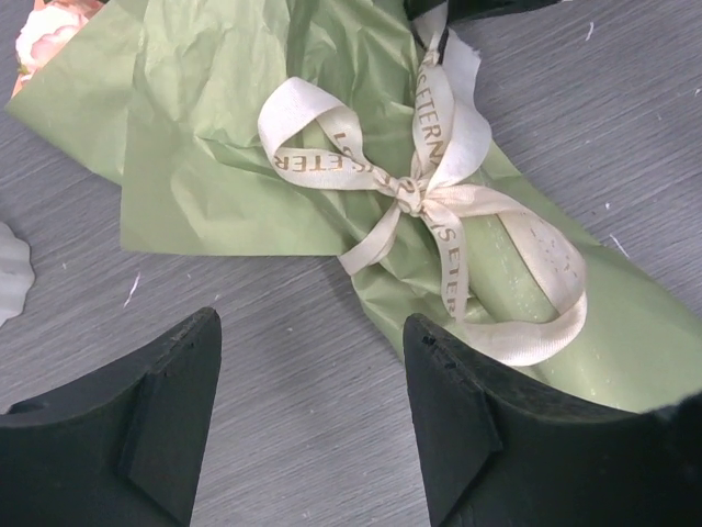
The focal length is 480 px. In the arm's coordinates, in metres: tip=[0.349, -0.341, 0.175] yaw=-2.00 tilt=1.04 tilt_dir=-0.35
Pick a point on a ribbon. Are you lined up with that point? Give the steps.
Ribbon: at (452, 134)
Spot straight below the gripper: (345, 334)
Gap right in the image ≈ 0.057 m
Gap up in the image ≈ 0.088 m
Image right, in the arm's axes = (cos(yaw), sin(yaw)) = (cos(-2.00), sin(-2.00)) = (-0.416, -0.909)
Image up, in the arm's axes = (-sin(yaw), cos(yaw)) = (0.909, -0.416)
Move = gap right × image right + gap up × image up = 0.057 × (-0.416, -0.909) + 0.088 × (0.909, -0.416) = (0.056, -0.088) m
New position = tip + move = (0.349, -0.341) + (0.056, -0.088) = (0.405, -0.429) m
Length of the move = √(0.056² + (-0.088)²) = 0.104 m
Lined up (within 0.02 m)? 0.104 ≥ 0.02, so no
